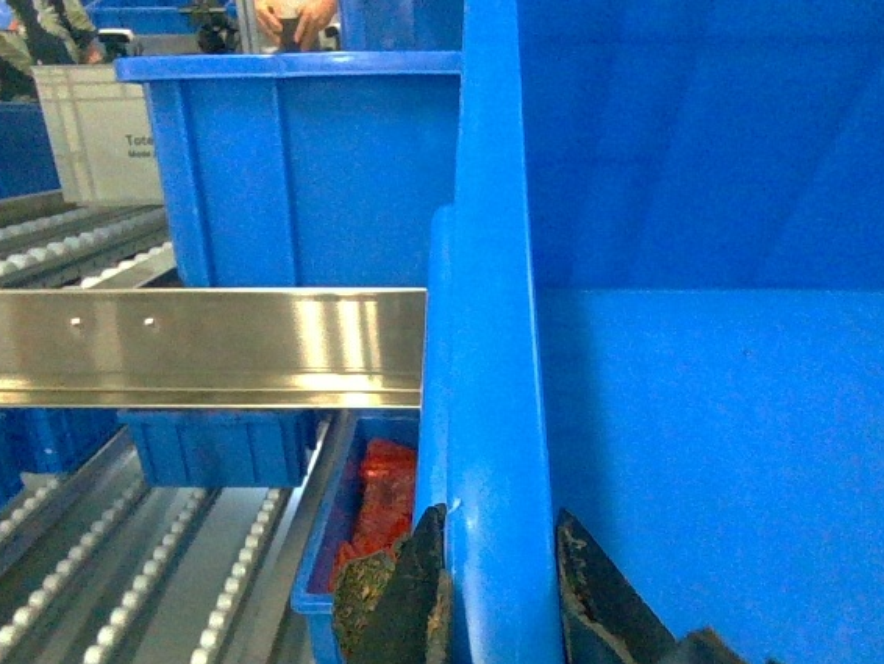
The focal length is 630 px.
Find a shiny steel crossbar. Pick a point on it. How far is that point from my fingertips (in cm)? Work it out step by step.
Where the fingertips would meet: at (498, 532), depth ≈ 10.0 cm
Shiny steel crossbar: at (177, 342), depth ≈ 46.9 cm
Ahead = object depth − fingertip depth = 46.9 − 10.0 = 36.9 cm
Right of the fingertips ≈ -20.7 cm
Down from the fingertips ≈ -5.8 cm
Straight-line distance = √(ahead² + right² + down²) = √(36.9² + (-20.7)² + (-5.8)²) = 42.7 cm
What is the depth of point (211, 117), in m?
0.434
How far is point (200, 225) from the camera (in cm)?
46.8
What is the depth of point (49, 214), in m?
1.024
